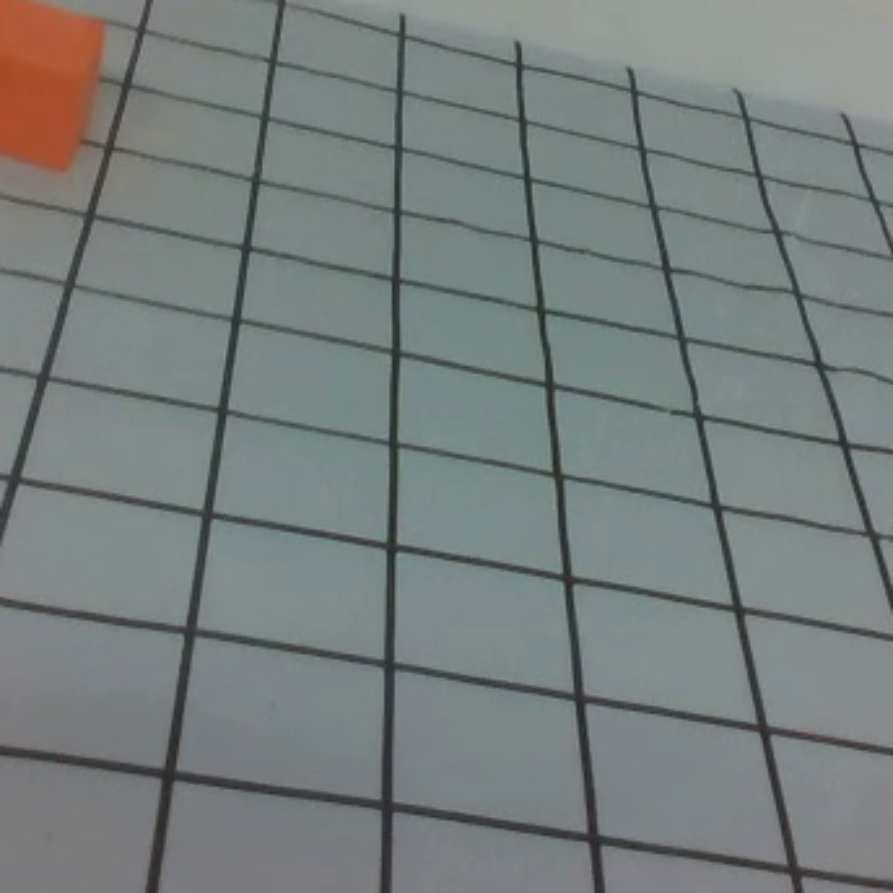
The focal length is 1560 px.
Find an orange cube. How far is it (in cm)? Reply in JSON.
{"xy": [29, 66], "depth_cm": 46.0}
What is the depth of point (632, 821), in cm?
36.6
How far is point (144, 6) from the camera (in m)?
0.561
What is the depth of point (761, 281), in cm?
54.7
